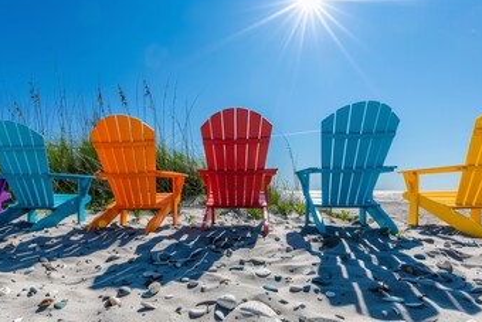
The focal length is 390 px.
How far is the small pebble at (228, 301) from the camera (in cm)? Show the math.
Endpoints: (215, 302), (237, 302)
Physical span: about 9.9 cm
Span in the image = 237 - 215 = 22 px
Distance = focal length * physical span / span in the image = 390 * 9.9 / 22 = 175.5 cm
